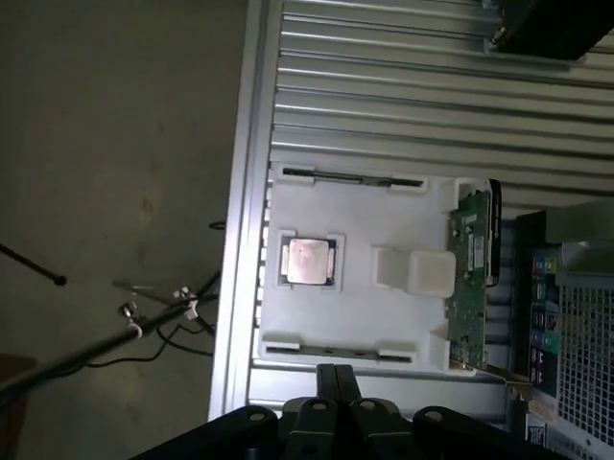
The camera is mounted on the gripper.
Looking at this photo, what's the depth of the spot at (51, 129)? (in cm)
125.7
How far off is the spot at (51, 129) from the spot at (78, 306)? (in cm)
60.0
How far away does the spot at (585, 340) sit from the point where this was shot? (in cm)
29.5
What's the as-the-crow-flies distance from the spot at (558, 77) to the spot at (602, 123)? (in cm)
6.6
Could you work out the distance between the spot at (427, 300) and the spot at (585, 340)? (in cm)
12.8
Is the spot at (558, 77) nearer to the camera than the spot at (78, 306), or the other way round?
spot at (558, 77)
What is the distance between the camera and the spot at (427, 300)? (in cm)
37.0
